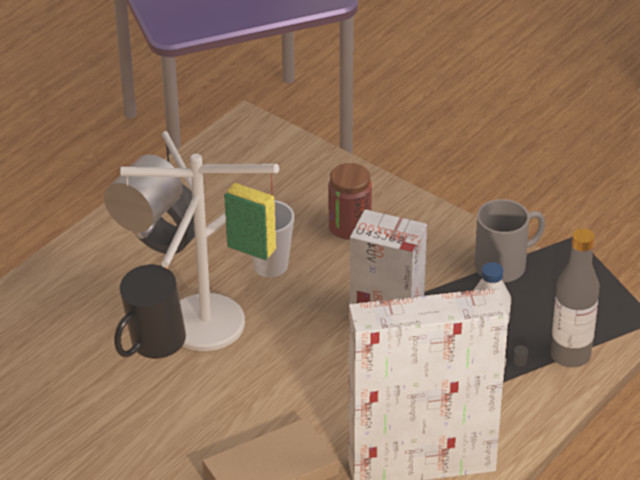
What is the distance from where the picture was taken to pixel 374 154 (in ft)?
14.55

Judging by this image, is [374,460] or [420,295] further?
[420,295]

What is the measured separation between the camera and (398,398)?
2.65 m

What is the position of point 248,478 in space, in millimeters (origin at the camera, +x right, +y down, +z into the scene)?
(-98, 325, 2734)

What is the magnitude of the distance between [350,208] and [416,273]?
21.3 cm

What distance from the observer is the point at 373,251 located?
9.510ft

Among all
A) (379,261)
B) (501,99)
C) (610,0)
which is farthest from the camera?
(610,0)

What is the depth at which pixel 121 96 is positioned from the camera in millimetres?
4597

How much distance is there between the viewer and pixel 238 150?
130.39 inches

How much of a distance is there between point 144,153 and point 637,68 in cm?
116.9

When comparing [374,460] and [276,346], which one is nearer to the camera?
[374,460]

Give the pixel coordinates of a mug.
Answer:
(142, 197)

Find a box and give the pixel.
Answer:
(276,457)

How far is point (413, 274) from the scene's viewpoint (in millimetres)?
2910

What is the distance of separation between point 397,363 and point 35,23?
2.44 metres

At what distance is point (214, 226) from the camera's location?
2888mm

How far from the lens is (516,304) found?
119.28 inches

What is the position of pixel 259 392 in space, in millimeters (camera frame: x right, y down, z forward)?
(-87, 220, 2895)

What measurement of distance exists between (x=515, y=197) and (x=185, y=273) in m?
1.39
